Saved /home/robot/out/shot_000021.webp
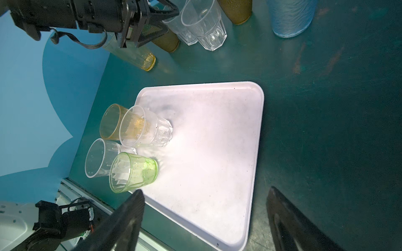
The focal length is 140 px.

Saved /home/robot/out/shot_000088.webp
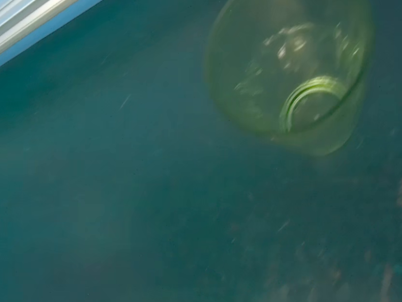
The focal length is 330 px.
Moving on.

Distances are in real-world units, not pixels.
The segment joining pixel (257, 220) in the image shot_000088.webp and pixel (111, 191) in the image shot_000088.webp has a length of 18.2cm.
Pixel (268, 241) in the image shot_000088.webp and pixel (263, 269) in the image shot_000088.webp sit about 2.4cm from each other.
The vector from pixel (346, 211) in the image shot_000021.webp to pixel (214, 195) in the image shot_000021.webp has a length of 17.8cm.
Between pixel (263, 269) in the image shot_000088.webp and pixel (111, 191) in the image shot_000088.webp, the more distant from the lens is pixel (111, 191) in the image shot_000088.webp.
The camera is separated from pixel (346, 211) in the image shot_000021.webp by 17.2cm.
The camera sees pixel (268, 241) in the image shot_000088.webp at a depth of 29.2cm.
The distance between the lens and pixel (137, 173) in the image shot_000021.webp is 28.7cm.
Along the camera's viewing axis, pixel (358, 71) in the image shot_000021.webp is 20.3cm out.
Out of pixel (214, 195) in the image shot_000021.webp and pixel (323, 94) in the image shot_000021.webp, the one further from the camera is pixel (214, 195) in the image shot_000021.webp.
